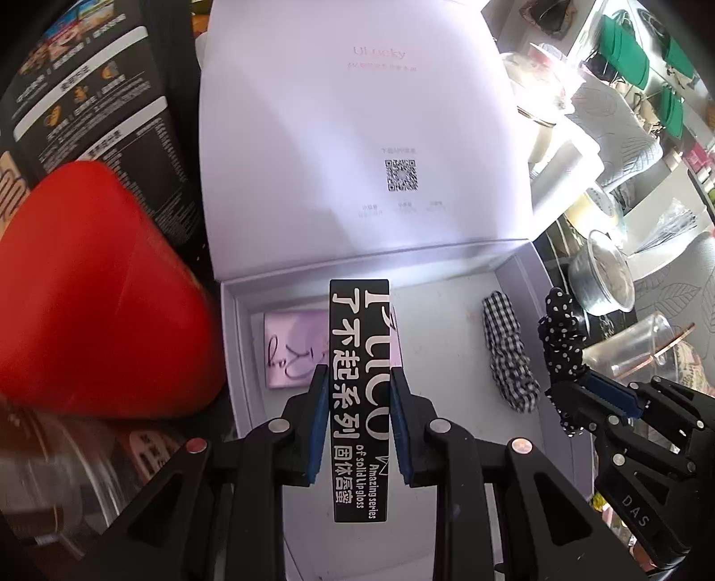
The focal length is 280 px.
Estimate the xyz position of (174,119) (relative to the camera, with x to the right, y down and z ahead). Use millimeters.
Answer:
(-106, -107, 106)

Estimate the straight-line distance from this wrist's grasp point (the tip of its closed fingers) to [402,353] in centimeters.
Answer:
7.1

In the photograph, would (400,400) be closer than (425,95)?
Yes

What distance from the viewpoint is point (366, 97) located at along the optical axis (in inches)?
5.03

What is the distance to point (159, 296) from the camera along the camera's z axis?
0.09 m

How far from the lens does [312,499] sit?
150mm

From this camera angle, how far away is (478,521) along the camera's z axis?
4.1 centimetres

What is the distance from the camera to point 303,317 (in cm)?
17.7

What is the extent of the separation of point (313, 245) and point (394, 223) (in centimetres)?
4.8

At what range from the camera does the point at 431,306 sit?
209 millimetres

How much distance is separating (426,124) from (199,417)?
0.25m

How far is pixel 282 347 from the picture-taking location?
169 millimetres

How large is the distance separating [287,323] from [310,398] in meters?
0.09

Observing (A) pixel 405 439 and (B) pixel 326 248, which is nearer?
(A) pixel 405 439

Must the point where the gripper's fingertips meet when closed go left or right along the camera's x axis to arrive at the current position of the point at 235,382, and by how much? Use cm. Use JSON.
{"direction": "left", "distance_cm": 6.1}

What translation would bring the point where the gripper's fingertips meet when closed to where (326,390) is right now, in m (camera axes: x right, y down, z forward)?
(-0.012, 0.001, -0.025)

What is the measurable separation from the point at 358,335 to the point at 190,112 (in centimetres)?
16.3

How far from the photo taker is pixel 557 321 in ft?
0.43

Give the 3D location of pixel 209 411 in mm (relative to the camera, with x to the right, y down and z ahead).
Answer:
(-105, 78, 165)

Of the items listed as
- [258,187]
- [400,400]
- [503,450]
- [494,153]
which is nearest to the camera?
[503,450]

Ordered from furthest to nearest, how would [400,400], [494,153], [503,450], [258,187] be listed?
[494,153], [258,187], [400,400], [503,450]

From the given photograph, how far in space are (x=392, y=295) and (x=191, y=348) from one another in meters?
0.14

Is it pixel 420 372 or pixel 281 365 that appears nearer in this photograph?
pixel 281 365

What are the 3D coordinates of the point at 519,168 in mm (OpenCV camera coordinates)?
(121, -100, 161)

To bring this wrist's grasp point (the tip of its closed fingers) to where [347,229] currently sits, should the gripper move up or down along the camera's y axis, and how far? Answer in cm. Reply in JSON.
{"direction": "up", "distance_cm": 7.5}

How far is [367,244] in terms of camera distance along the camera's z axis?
15.1 centimetres

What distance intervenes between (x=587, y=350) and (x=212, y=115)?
0.35 metres
